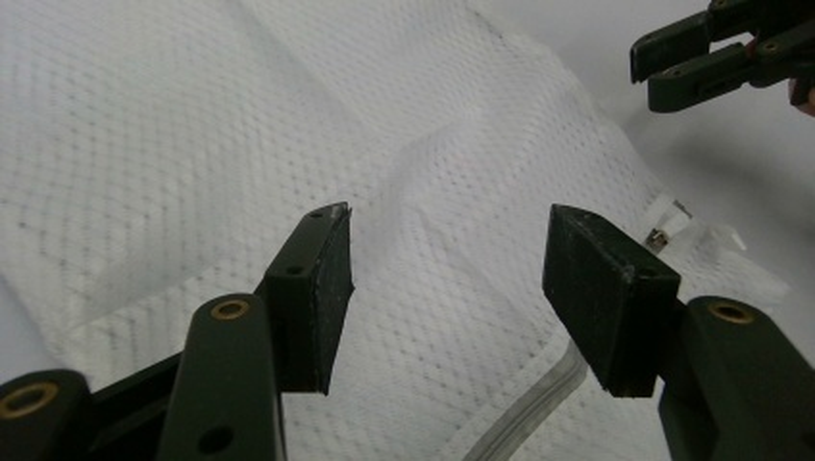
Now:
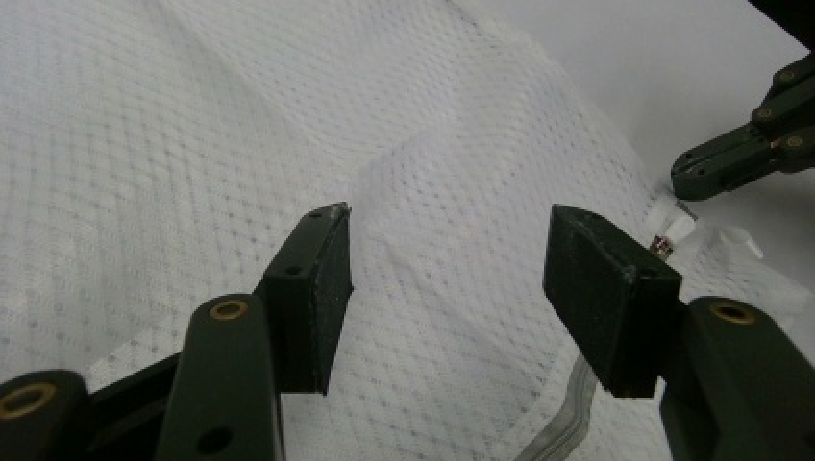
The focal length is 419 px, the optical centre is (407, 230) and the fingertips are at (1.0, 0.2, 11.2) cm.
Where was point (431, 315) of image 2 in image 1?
[455, 273]
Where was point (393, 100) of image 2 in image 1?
[429, 95]
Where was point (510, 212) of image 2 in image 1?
[526, 193]
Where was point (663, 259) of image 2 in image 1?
[659, 252]
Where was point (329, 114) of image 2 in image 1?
[376, 102]
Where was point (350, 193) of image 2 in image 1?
[394, 165]
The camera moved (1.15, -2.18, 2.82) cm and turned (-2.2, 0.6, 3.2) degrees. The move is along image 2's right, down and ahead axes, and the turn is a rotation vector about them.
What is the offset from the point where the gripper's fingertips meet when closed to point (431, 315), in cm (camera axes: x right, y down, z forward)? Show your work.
Same point in image 1: (455, 273)
Lens distortion: small
With the camera's turn undone = (455, 273) rotated by (2.2, -0.6, -3.2) degrees = (452, 254)
Disparity in y = 254 − 315 = -61 px
Pixels from centre = 254 − 230 = 24 px
Depth = (focal length × move down − pixels from centre × move ahead) / disparity = (419 × (-2.18) − 24 × 2.82) / (-61) = (-913.42 − 67.68) / (-61) = -981.1 / (-61) = 16.1 cm
Right of the camera = (x − centre x) × depth / focal length = (431 − 407) × 16.1 / 419 = 0.9 cm
Down from the camera = (y − centre y) × depth / focal length = (315 − 230) × 16.1 / 419 = 3.3 cm
Offset = (right, down, depth) − fingertips = (0.9, 3.3, 16.1) − (1.0, 0.2, 11.2) = (-0.1, 3.1, 4.9) cm
If I closed now, would that point be between the fingertips? no
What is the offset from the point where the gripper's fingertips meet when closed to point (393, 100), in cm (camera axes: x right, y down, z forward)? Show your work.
Same point in image 1: (429, 95)
Lens distortion: small
With the camera's turn undone = (429, 95) rotated by (2.2, -0.6, -3.2) degrees = (417, 76)
Disparity in x = 417 − 393 = 24 px
Pixels from centre = 417 − 407 = 10 px
Depth = (focal length × move right − pixels from centre × move ahead) / disparity = (419 × 1.15 − 10 × 2.82) / 24 = (481.85 − 28.2) / 24 = 453.65 / 24 = 18.9 cm
Right of the camera = (x − centre x) × depth / focal length = (393 − 407) × 18.9 / 419 = -0.6 cm
Down from the camera = (y − centre y) × depth / focal length = (100 − 230) × 18.9 / 419 = -5.9 cm
Offset = (right, down, depth) − fingertips = (-0.6, -5.9, 18.9) − (1.0, 0.2, 11.2) = (-1.6, -6.1, 7.7) cm
If I closed now, would that point be between the fingertips? no
